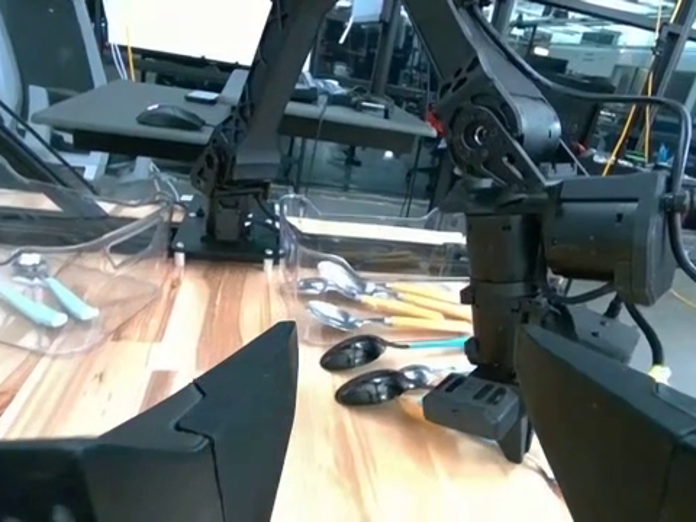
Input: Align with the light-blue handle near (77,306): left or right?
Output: left
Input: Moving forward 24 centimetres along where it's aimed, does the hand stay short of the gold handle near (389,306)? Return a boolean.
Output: true
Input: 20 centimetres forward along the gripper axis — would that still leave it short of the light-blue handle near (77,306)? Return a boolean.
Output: true
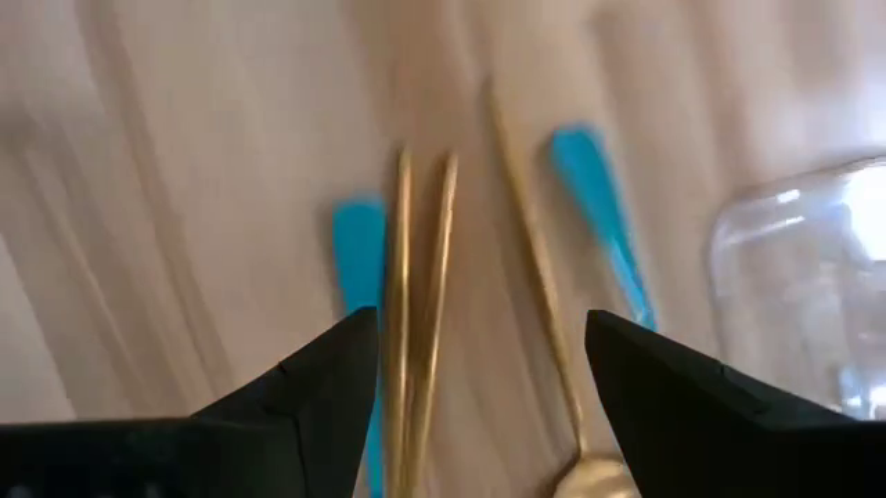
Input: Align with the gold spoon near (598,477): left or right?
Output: right
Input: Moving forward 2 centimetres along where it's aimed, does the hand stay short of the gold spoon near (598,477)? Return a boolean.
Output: true
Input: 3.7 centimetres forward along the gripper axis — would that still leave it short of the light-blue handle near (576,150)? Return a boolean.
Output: true
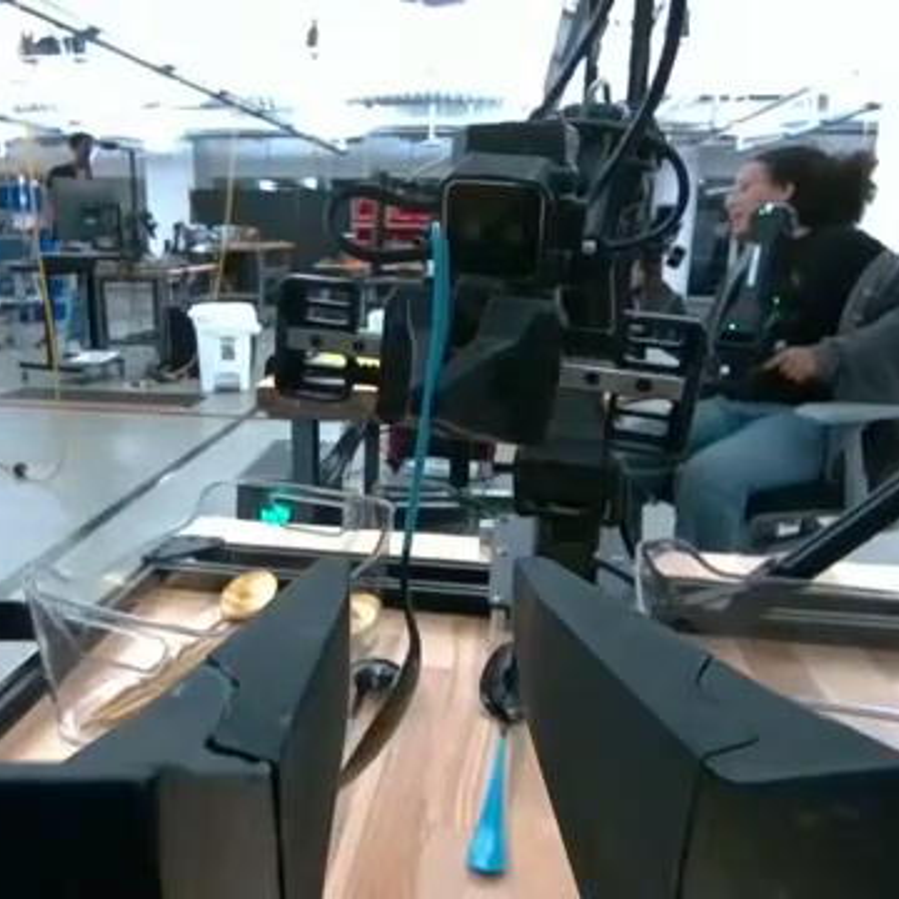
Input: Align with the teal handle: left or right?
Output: right
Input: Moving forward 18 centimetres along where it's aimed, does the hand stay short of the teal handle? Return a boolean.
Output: true
